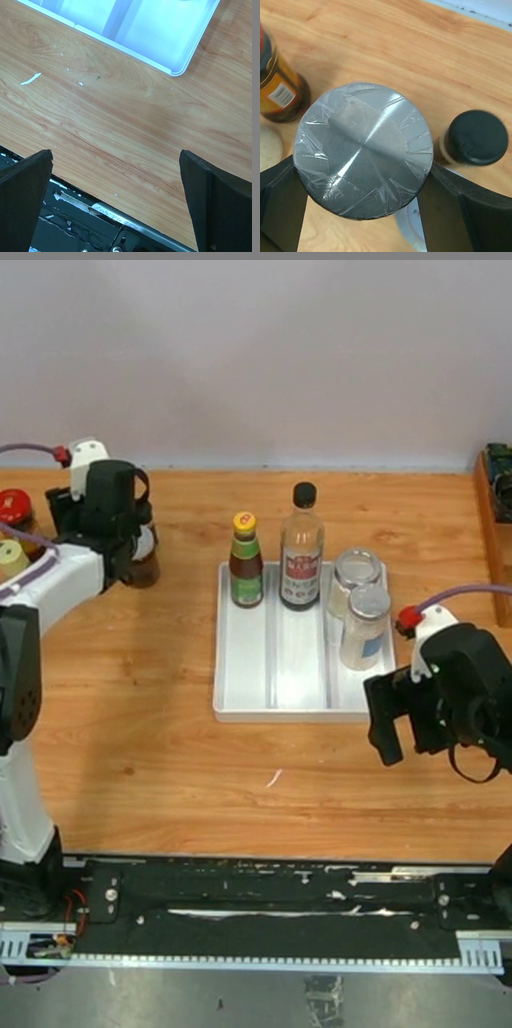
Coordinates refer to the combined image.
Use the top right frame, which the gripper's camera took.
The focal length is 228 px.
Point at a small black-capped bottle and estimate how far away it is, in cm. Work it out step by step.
Location: (475, 137)
Edges: (471, 109), (471, 166)
Apparent size = 166 - 109 = 57 px
Physical size ≈ 4.0 cm
Depth = focal length × physical size / apparent size = 228 × 4.0 / 57 = 16.0 cm
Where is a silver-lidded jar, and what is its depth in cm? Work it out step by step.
Location: (362, 149)
Edges: (302, 119), (423, 183)
Apparent size = √((423 - 302)² + (183 - 119)²) = 137 px
Physical size ≈ 6.6 cm
Depth = focal length × physical size / apparent size = 228 × 6.6 / 137 = 11.0 cm
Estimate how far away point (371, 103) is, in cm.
11.4
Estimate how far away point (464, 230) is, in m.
0.075
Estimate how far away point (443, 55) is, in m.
0.286
